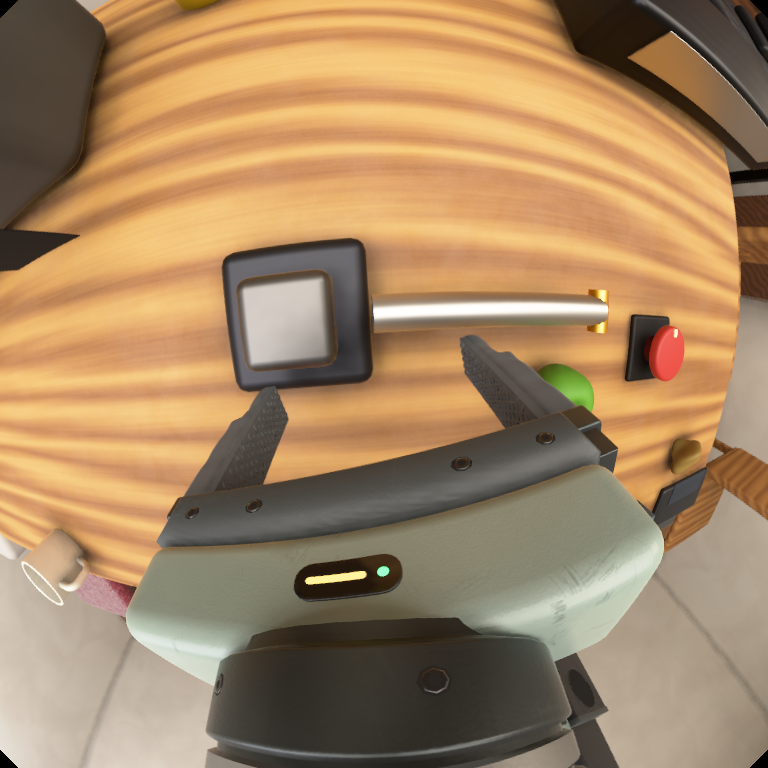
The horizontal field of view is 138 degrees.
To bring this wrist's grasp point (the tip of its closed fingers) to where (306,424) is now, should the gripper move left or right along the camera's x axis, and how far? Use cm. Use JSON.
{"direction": "left", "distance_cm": 5.4}

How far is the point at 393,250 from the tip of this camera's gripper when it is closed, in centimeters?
9.9

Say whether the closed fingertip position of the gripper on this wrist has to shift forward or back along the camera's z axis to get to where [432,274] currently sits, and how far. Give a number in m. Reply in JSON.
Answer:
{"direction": "forward", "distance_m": 0.038}

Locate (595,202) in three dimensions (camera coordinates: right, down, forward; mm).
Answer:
(192, -165, 213)

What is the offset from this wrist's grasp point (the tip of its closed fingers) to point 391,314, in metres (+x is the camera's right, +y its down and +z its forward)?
(0.012, -0.035, -0.018)

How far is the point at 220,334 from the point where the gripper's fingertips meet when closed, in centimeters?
12.7

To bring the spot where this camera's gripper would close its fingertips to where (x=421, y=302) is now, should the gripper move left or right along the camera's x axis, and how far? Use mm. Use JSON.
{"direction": "right", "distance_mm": 28}

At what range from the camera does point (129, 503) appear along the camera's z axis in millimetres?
257

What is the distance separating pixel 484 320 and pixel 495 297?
1.5 centimetres

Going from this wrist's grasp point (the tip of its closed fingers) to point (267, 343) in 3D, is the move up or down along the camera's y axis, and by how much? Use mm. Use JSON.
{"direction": "up", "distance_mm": 20}

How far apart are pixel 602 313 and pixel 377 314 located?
153mm

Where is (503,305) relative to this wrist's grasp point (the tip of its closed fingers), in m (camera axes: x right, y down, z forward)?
(0.077, -0.043, -0.014)

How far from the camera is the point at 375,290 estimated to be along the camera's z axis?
0.22 meters

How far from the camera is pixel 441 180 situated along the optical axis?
203 mm

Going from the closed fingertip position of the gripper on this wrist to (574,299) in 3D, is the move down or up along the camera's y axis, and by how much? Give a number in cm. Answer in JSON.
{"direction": "up", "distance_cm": 5.2}

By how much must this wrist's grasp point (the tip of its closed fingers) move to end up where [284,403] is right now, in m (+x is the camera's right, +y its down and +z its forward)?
(-0.070, 0.018, 0.056)

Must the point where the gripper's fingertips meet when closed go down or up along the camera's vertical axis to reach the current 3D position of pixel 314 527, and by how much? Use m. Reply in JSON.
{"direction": "down", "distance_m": 0.032}

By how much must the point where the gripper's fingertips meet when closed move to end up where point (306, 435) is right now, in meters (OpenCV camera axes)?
(-0.055, 0.044, 0.065)

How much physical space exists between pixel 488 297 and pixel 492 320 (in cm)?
1.4

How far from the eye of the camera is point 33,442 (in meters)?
0.22
